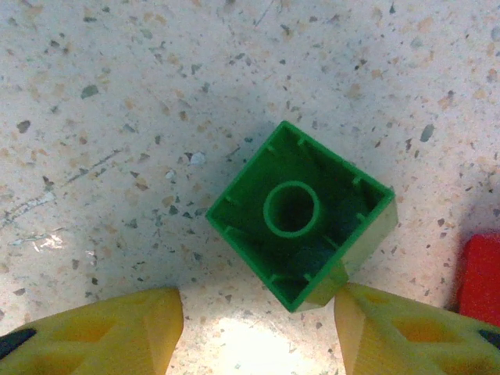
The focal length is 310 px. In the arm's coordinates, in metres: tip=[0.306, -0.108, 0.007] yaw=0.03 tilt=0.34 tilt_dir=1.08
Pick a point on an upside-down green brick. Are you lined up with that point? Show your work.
Upside-down green brick: pixel (297, 223)
Going straight down, the gripper lands at: (253, 298)
Offset right in the image ≈ 0.012 m
Offset up in the image ≈ 0.024 m
Image right, in the arm's axes = (cos(yaw), sin(yaw)) = (cos(0.03), sin(0.03)) = (1.000, 0.030)
Image up, in the arm's axes = (-sin(yaw), cos(yaw)) = (-0.030, 1.000)
Move = offset right × image right + offset up × image up = 0.012 × (1.000, 0.030) + 0.024 × (-0.030, 1.000) = (0.011, 0.024) m
Target = tip + move = (0.306, -0.108) + (0.011, 0.024) = (0.317, -0.084) m
Distance to move = √(0.011² + 0.024²) = 0.026 m
Lined up (within 0.02 m)? 0.026 ≥ 0.02, so no
